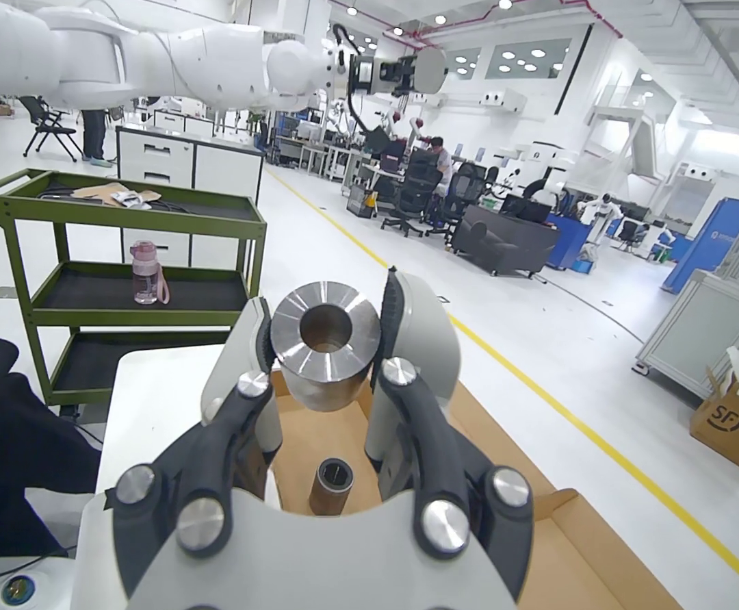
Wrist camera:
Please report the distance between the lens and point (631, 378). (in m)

about 2.26 metres

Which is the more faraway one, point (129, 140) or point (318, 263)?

point (318, 263)

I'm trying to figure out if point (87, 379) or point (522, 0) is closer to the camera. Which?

point (87, 379)

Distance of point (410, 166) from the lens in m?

about 4.06 metres

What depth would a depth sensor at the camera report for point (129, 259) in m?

about 1.51 metres

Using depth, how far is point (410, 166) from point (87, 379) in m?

about 3.92 metres

